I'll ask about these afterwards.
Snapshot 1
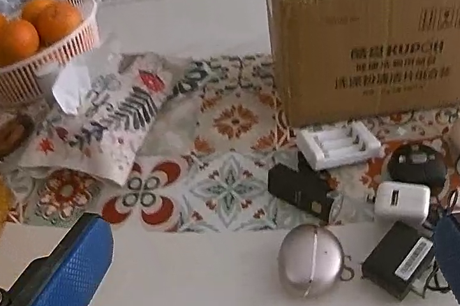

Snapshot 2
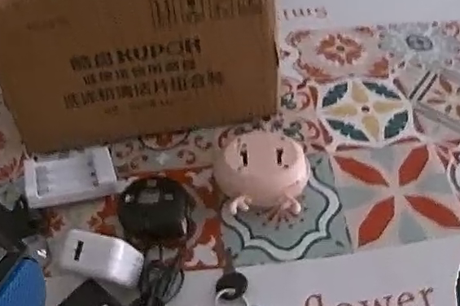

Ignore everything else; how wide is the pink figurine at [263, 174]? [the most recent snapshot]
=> Probably around 70 millimetres.
